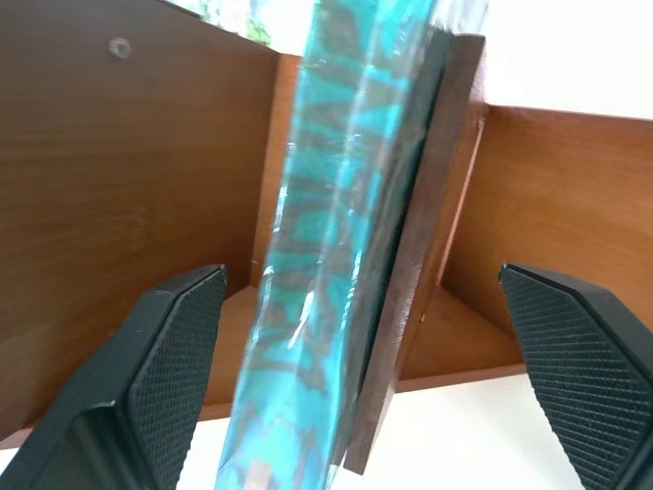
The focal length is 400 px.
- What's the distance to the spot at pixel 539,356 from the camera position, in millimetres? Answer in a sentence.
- It's roughly 88 mm from the lens.
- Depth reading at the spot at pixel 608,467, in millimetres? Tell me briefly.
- 67 mm, roughly.
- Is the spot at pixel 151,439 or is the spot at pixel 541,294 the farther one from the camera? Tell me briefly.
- The spot at pixel 541,294.
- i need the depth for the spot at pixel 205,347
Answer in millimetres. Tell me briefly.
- Looks like 91 mm.
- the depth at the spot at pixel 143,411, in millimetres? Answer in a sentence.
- The spot at pixel 143,411 sits about 60 mm away.
